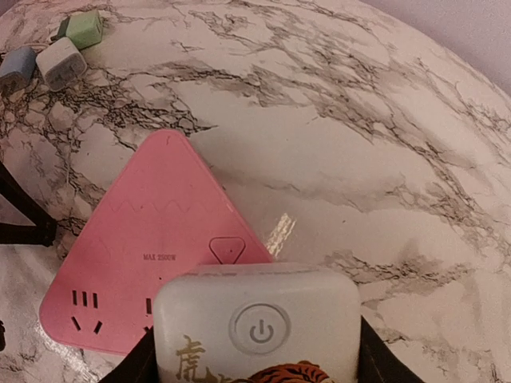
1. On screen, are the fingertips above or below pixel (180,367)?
The fingertips appear above pixel (180,367) in the shot.
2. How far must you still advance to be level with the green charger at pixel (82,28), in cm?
Close to 19.7cm.
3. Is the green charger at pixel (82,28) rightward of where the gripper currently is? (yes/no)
no
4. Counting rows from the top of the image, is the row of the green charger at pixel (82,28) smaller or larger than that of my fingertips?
The row number is smaller for the green charger at pixel (82,28).
